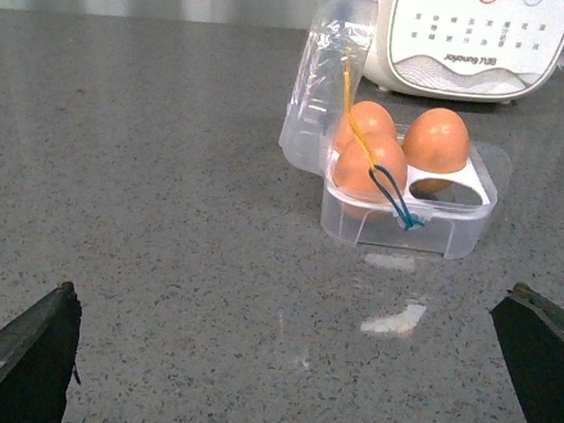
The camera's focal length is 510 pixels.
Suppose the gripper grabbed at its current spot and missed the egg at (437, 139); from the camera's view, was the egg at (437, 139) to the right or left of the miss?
Right.
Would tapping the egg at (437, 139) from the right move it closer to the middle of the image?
Yes.
